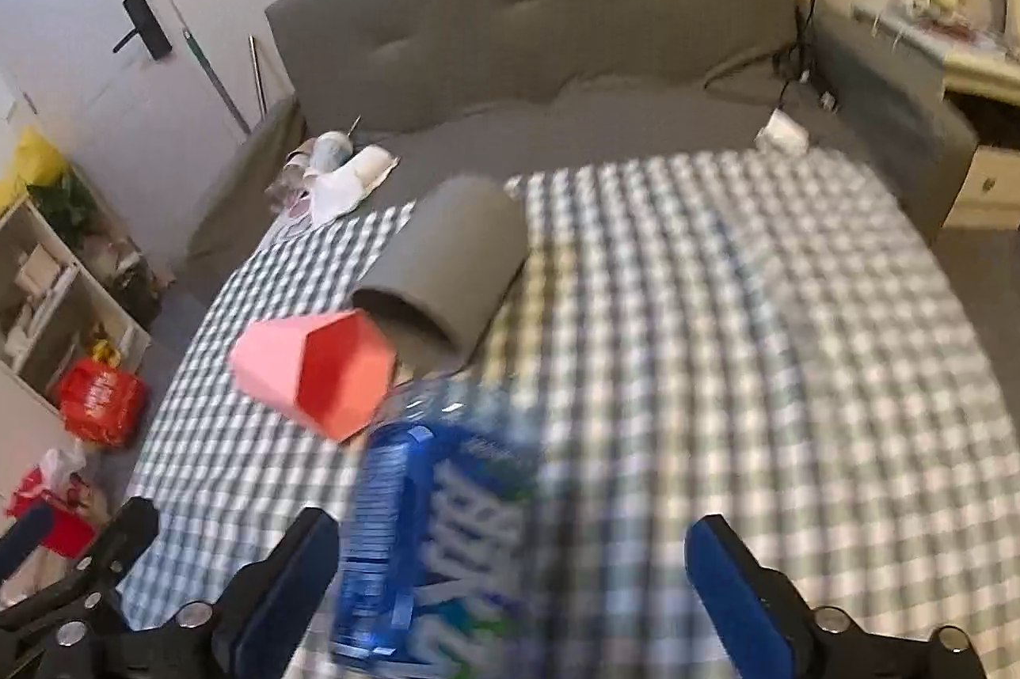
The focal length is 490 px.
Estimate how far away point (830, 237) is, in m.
0.248
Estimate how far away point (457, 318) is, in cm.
22.9
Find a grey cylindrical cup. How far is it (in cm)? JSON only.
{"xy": [433, 291], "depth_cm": 22.1}
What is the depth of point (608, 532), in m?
0.191
